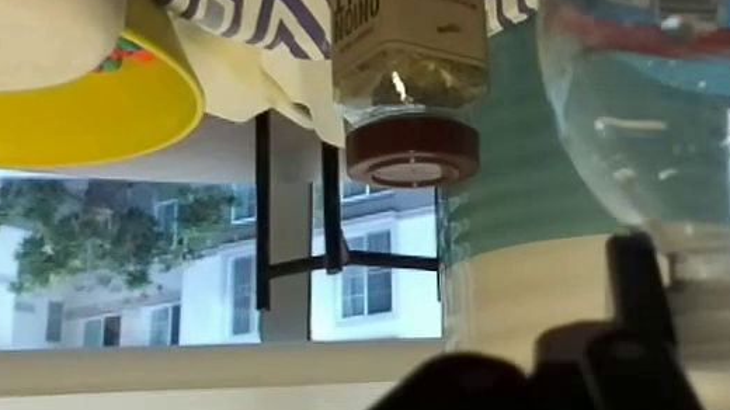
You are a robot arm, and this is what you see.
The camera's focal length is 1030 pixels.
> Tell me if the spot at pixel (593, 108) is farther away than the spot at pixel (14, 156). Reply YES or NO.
NO
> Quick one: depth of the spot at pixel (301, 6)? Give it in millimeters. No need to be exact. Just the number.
382
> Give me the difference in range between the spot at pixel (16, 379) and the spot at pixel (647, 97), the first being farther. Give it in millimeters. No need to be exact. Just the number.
680
